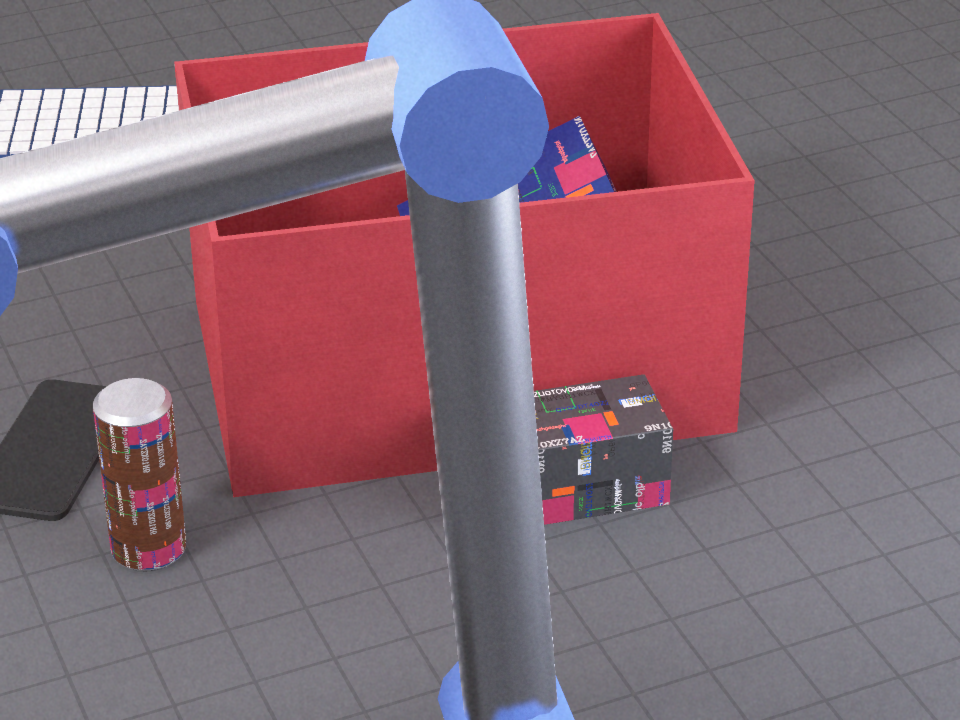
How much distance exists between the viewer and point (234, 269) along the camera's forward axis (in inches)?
64.20

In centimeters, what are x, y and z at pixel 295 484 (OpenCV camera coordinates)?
(-13.4, 9.1, 174.6)

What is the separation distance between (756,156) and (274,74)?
50.0 centimetres

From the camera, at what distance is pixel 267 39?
91.35 inches

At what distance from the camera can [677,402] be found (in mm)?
1774

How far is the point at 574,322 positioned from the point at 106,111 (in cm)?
64.4

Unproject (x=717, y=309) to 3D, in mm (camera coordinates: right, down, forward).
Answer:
(172, -36, 1732)

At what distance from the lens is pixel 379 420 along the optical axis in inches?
68.05

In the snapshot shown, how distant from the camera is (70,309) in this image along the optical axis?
1942 millimetres

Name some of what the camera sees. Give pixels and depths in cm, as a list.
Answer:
- can (140,473): 162.0 cm

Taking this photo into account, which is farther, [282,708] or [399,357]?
[399,357]

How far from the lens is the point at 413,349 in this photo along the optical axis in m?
1.699

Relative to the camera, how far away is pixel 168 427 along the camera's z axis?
161.7 centimetres

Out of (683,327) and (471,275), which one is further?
(683,327)

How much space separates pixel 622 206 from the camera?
5.462 ft

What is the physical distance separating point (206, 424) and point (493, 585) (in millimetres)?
564

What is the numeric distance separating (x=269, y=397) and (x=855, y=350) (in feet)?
1.590

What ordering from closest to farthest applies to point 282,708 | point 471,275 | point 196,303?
point 471,275 → point 282,708 → point 196,303
